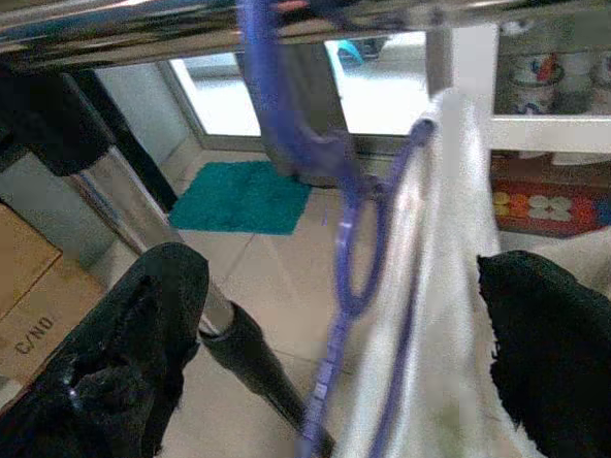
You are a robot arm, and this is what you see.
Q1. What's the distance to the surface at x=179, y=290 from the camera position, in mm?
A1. 86 mm

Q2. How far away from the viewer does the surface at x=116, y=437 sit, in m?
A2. 0.063 m

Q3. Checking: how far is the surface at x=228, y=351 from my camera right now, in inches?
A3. 9.2 in

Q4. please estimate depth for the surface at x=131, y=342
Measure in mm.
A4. 69 mm

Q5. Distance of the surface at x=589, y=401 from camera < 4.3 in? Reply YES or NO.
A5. YES

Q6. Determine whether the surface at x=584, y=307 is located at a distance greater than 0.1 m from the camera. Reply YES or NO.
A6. NO

